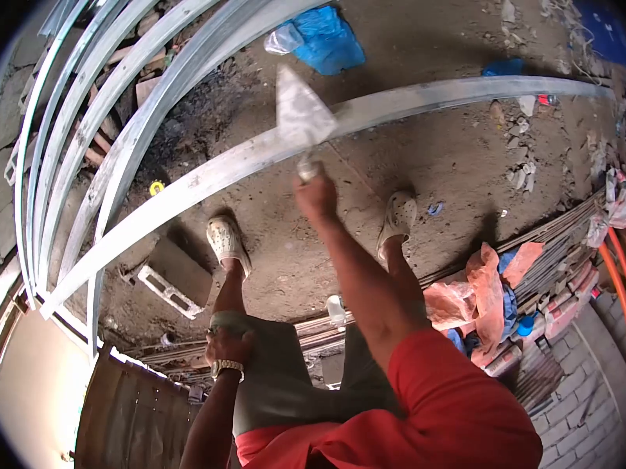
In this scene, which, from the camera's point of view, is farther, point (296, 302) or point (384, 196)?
point (296, 302)

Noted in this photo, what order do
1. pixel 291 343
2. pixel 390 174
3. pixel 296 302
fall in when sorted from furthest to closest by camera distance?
pixel 296 302 → pixel 390 174 → pixel 291 343

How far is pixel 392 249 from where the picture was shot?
0.80m

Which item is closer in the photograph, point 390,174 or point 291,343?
point 291,343

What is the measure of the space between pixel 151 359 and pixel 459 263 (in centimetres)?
214.4

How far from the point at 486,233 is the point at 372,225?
0.63m

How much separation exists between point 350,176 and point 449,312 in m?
0.74

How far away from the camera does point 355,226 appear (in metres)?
0.87

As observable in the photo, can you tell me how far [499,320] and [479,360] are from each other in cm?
73.1

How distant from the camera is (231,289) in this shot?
771 mm

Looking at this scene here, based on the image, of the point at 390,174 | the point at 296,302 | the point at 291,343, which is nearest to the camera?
the point at 291,343

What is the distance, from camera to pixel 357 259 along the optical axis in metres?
0.36

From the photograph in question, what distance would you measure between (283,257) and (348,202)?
0.33m

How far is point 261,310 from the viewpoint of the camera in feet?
3.46

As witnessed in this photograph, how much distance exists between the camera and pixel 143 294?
999mm

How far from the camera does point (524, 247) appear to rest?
94.3 cm

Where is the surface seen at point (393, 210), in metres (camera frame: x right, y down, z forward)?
(0.270, -0.084, 0.782)

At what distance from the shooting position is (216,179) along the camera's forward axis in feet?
1.70

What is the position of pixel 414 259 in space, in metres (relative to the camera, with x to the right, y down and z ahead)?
(0.435, 0.107, 0.966)

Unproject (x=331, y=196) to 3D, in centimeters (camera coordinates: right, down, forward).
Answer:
(3.6, -7.3, 46.0)

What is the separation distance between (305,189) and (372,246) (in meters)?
0.54

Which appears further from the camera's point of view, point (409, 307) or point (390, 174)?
point (390, 174)

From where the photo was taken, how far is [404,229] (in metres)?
0.81
